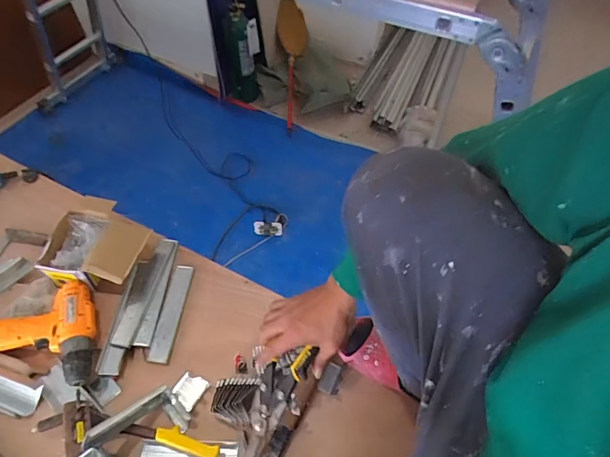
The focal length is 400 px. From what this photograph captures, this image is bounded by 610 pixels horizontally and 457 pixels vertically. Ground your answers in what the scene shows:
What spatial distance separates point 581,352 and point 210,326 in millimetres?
639

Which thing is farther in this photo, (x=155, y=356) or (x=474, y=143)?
(x=155, y=356)

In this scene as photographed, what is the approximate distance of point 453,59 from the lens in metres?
2.073

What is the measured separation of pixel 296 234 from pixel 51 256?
41.59 inches

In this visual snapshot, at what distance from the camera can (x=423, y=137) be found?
6.359ft

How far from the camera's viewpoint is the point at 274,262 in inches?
66.66

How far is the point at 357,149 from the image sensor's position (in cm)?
194.6

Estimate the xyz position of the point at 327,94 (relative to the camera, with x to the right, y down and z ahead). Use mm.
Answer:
(114, -690, 2065)

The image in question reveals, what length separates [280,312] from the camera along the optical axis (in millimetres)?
622

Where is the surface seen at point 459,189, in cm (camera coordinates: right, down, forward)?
(12.7, -3.2, 33.1)

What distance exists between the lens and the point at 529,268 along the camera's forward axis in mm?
346

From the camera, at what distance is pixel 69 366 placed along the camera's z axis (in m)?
0.649

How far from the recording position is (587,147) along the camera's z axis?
0.271 meters

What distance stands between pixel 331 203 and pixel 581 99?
141.5 centimetres

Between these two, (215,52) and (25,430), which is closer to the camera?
(25,430)

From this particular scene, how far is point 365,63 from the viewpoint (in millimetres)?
2163

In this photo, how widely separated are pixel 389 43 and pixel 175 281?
1884mm

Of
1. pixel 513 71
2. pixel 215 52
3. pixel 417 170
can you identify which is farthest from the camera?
pixel 215 52

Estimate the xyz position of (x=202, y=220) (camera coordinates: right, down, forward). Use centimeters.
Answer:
(-45.6, -3.4, 179.1)

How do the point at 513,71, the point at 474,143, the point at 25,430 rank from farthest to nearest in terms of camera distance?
the point at 513,71, the point at 25,430, the point at 474,143

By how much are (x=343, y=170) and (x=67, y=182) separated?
1372mm

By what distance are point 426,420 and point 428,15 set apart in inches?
32.57

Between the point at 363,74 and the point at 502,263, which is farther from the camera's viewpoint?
the point at 363,74
